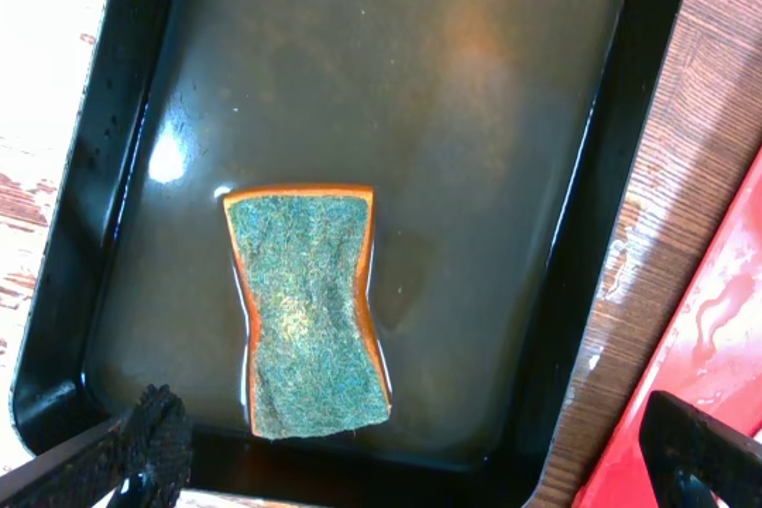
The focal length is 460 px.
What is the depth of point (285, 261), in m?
0.165
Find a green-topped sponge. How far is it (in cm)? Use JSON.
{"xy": [308, 311], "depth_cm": 17.0}
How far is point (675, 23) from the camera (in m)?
0.171
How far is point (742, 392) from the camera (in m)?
0.246
